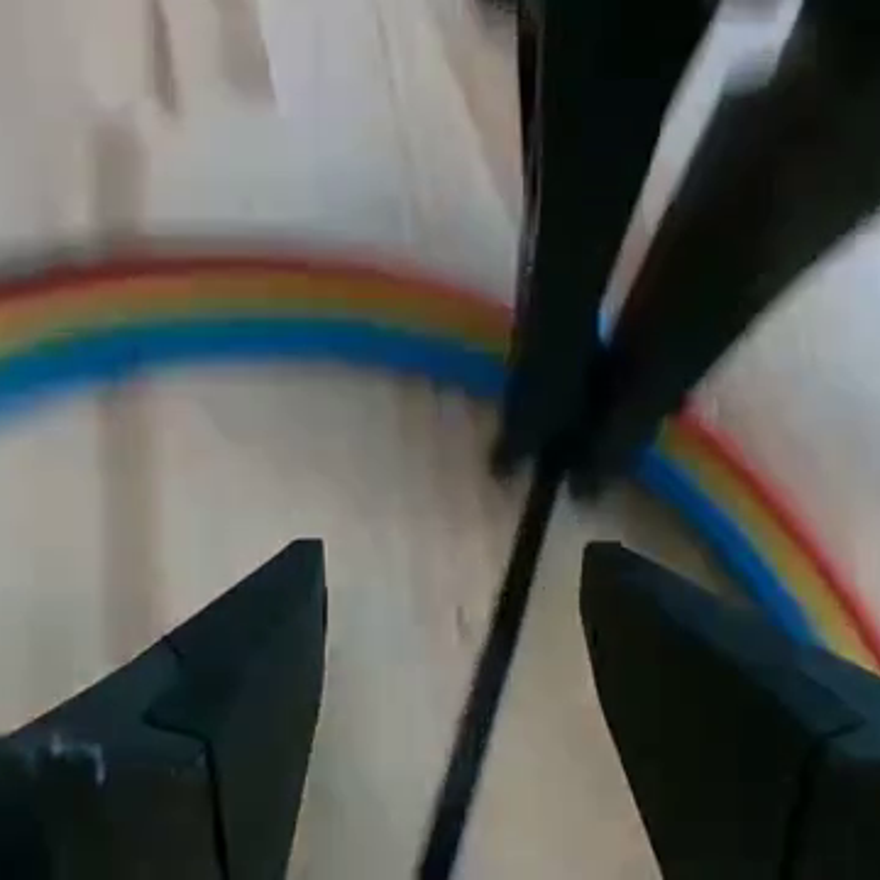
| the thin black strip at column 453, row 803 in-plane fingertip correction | 0.0 in to the left / 1.3 in down |
